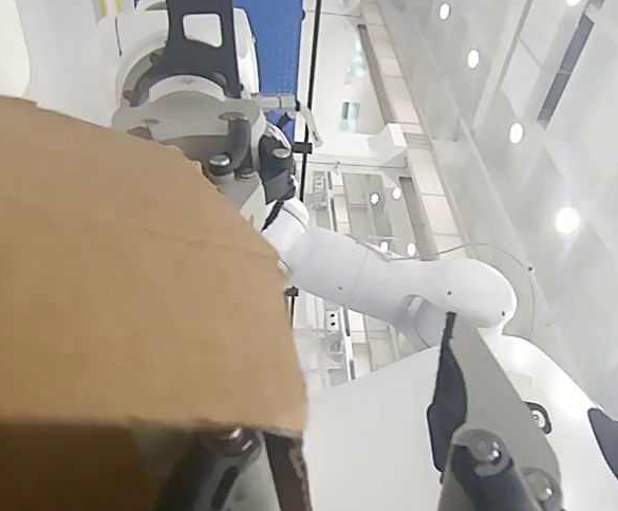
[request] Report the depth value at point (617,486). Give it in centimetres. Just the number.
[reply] 39.4
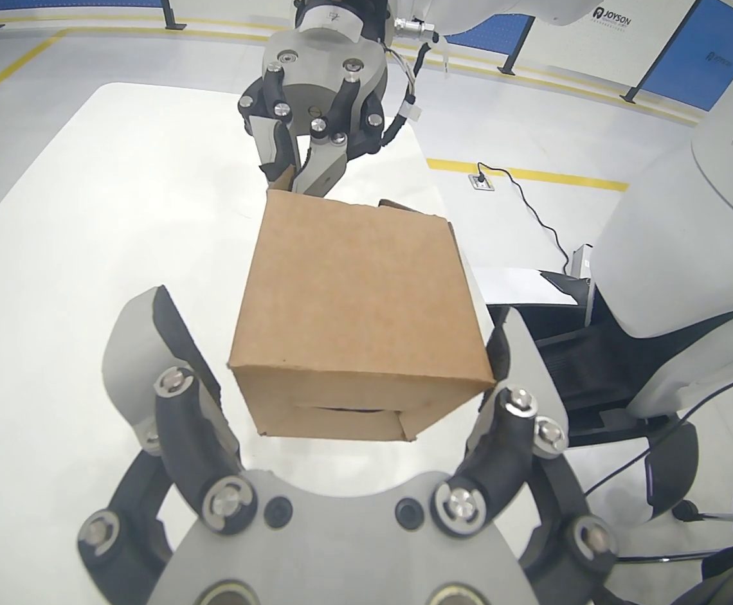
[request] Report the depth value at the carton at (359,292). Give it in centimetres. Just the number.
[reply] 9.7
